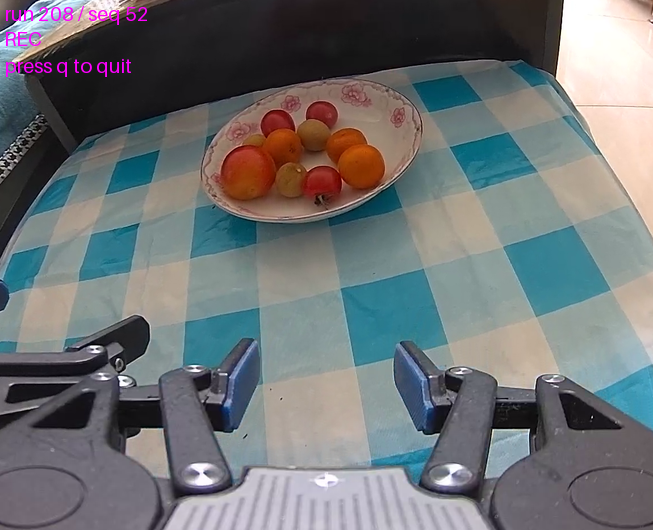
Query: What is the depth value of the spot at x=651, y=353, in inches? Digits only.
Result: 7.4
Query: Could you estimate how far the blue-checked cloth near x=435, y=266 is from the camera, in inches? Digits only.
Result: 10.5
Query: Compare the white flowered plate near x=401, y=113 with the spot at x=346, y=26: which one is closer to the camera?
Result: white flowered plate near x=401, y=113
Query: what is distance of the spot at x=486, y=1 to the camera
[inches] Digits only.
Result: 13.7
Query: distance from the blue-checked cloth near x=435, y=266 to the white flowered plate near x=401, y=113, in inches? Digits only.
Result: 5.5
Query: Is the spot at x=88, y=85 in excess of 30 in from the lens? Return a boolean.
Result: false
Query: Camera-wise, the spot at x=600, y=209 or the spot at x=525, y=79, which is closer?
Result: spot at x=600, y=209
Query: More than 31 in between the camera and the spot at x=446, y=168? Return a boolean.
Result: false
